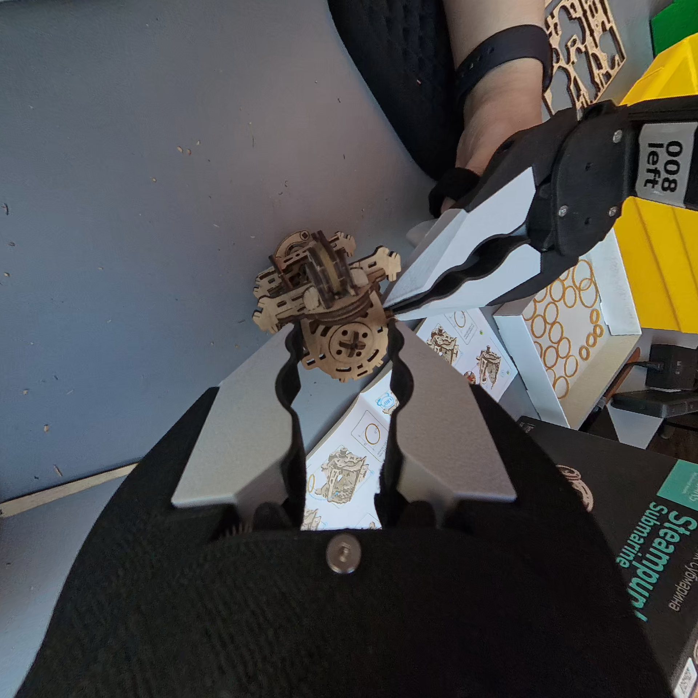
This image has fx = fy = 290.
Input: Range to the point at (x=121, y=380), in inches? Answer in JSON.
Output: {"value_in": 7.2}
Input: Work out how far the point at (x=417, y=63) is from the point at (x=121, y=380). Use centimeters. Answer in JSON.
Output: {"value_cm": 31.5}
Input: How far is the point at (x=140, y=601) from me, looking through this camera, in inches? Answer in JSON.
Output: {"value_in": 1.8}
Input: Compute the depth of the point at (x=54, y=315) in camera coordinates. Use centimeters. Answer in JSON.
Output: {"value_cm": 16.6}
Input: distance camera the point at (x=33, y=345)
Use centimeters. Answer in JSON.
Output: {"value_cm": 16.3}
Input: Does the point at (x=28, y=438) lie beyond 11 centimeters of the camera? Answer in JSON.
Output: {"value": true}
